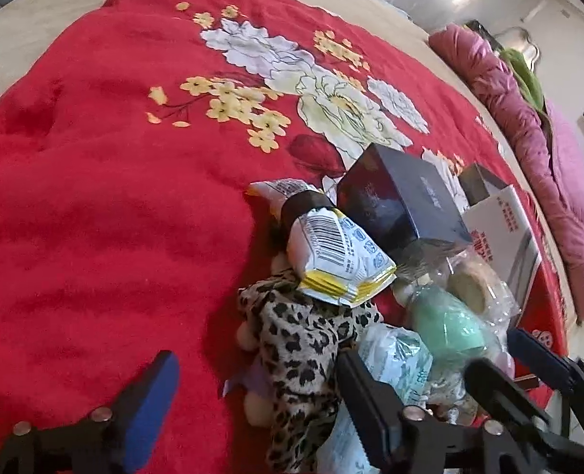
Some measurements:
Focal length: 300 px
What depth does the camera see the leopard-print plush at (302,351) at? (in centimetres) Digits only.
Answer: 10.6
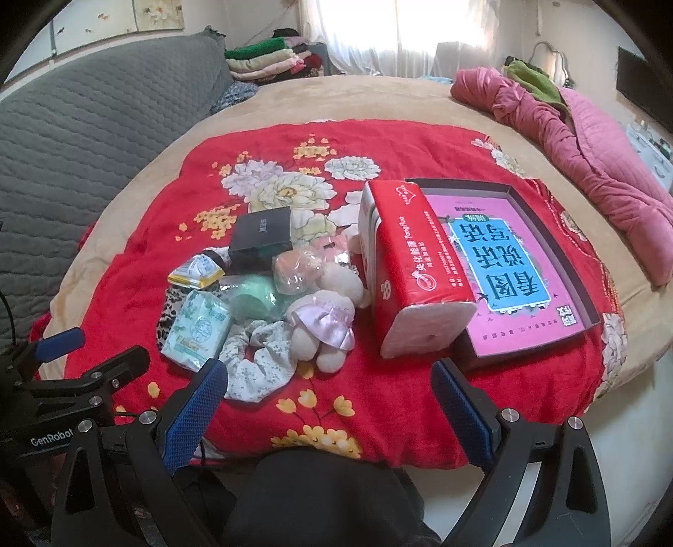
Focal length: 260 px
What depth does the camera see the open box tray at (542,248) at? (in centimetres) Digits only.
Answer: 31.0
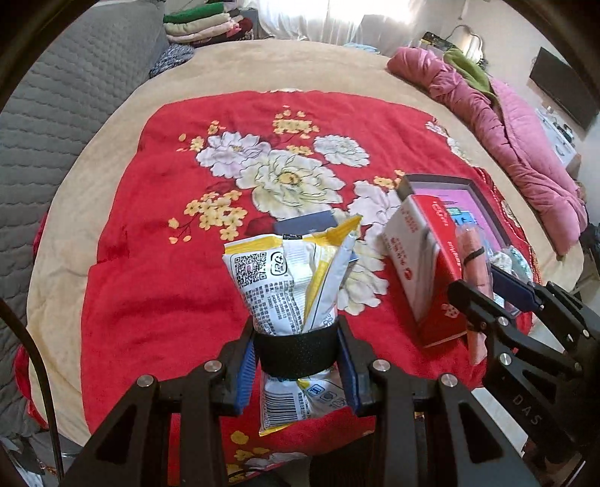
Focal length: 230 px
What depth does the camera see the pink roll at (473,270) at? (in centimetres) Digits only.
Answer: 11.6
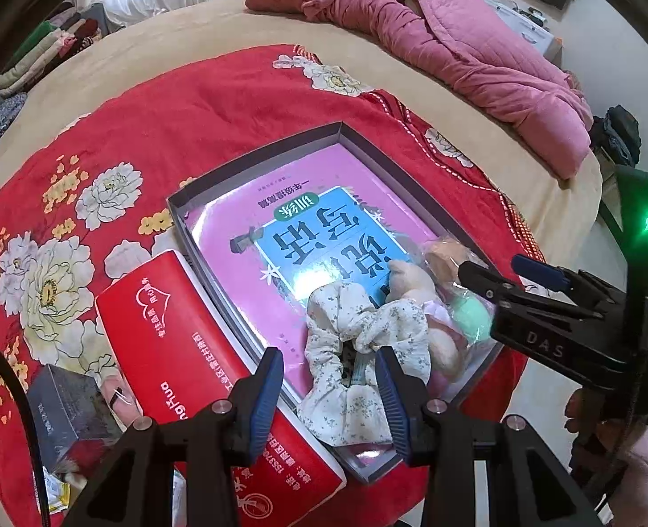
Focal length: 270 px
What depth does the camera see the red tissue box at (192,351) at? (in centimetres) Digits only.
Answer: 12.8
